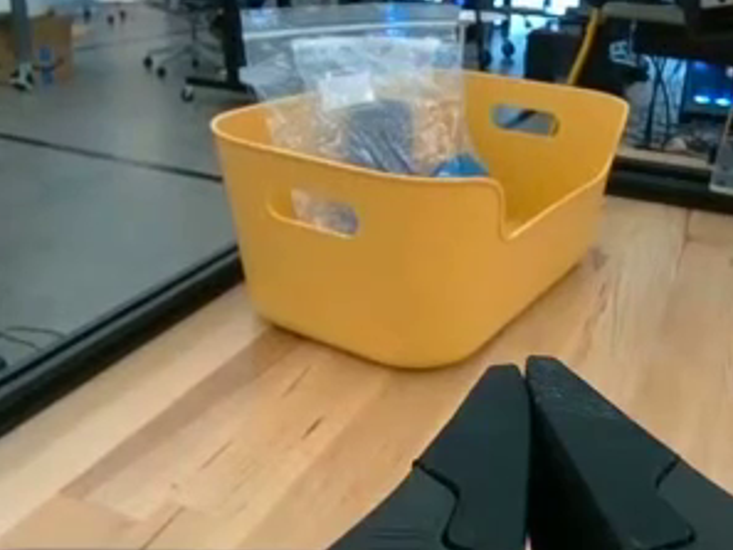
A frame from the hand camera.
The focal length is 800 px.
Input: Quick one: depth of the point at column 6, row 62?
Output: 490.1cm
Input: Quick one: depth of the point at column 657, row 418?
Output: 40.1cm
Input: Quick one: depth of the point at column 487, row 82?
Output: 63.3cm
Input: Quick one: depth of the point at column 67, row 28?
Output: 503.8cm
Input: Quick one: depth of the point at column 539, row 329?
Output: 48.8cm
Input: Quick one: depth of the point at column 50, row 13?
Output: 493.6cm
